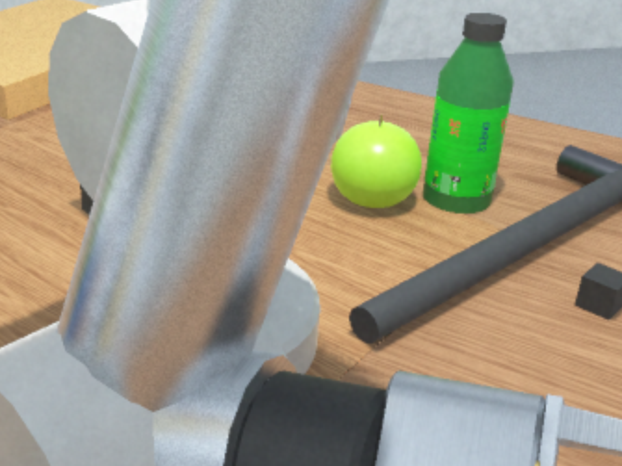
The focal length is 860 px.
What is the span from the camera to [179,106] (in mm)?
300

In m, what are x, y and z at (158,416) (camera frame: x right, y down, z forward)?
(-0.061, 0.074, 0.343)

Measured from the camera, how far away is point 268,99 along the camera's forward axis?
11.71 inches

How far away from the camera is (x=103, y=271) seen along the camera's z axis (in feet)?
1.09

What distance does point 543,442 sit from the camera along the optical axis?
32.9 cm

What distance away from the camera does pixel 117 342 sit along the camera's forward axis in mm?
333

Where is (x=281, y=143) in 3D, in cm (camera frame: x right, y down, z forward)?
(-1.1, -3.2, 30.7)

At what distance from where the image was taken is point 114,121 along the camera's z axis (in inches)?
16.18

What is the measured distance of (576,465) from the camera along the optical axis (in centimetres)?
46.7

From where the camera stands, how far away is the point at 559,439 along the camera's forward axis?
0.32 m

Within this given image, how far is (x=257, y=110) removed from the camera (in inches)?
11.75
